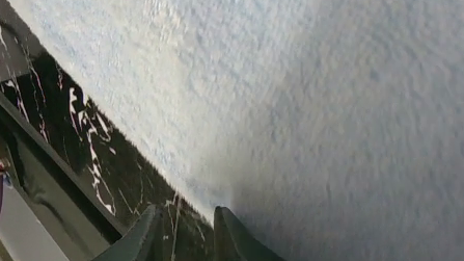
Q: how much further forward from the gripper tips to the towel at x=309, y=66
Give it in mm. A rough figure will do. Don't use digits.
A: ten millimetres
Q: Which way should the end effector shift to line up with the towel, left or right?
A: right
